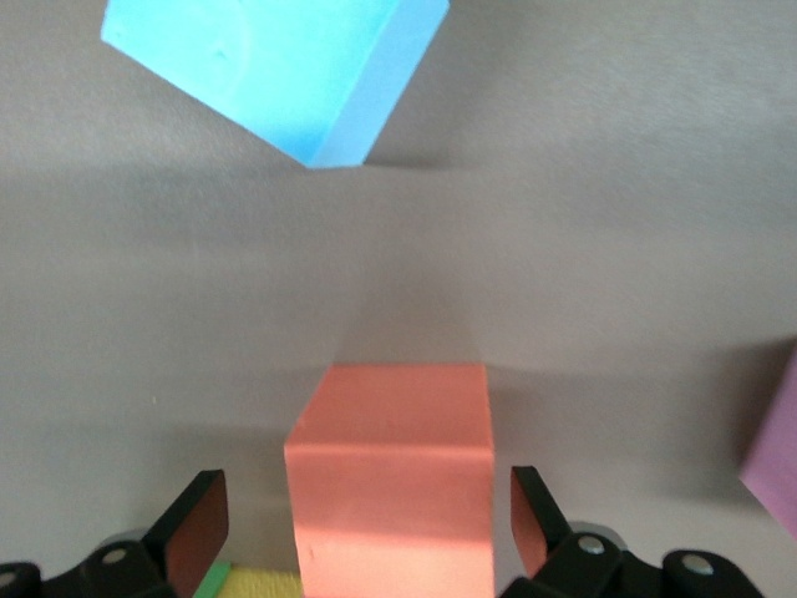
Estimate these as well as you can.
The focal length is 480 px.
how much left or right till im lined up with the small pink block seen at 391,454
Use a full sentence.

The horizontal offset in the image from the tool tip to the small pink block seen at 391,454 is 8 millimeters to the right.

lateral offset of the light blue block seen at 311,74 from the gripper fingers? Use a full sentence.

I need to move sideways to line up with the light blue block seen at 311,74, and the move is 10 millimeters to the left.

Looking at this photo, what's the depth of the light blue block seen at 311,74? Use a full sentence.

The distance from the camera to the light blue block seen at 311,74 comes out to 111 millimeters.

